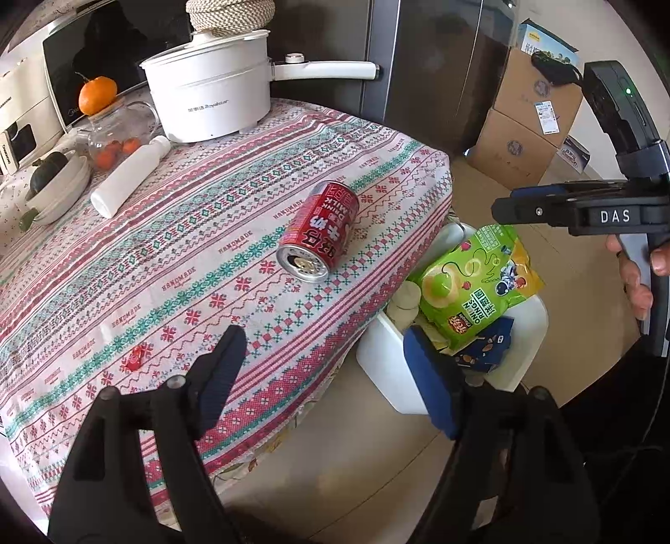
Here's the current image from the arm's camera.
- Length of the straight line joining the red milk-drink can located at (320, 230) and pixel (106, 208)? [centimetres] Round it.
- 31 cm.
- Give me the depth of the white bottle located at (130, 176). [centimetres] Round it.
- 29 cm.
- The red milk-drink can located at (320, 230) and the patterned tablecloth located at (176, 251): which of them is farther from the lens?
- The patterned tablecloth.
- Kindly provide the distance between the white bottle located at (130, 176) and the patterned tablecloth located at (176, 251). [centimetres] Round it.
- 18 cm.
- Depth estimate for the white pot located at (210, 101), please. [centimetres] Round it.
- 30 cm.
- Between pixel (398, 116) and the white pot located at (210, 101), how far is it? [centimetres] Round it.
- 40 cm.
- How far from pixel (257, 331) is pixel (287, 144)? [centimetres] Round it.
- 29 cm.
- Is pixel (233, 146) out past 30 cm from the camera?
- Yes.
